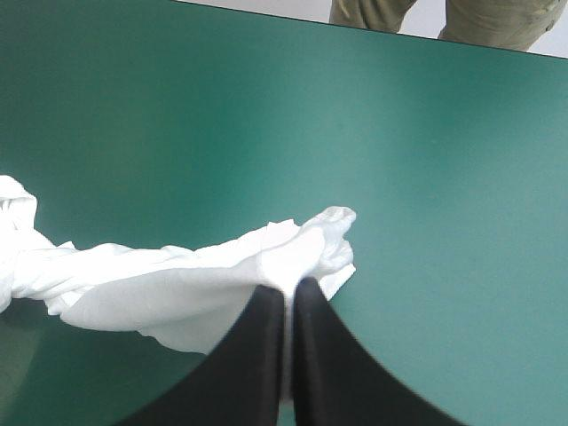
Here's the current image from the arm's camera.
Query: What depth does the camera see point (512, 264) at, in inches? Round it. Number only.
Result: 16
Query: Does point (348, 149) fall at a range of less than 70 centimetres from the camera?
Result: Yes.
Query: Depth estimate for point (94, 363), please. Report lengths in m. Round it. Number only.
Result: 0.40
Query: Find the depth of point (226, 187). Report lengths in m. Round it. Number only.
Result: 0.47
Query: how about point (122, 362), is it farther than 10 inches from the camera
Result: Yes.
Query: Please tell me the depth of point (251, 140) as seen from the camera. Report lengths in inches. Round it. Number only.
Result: 19
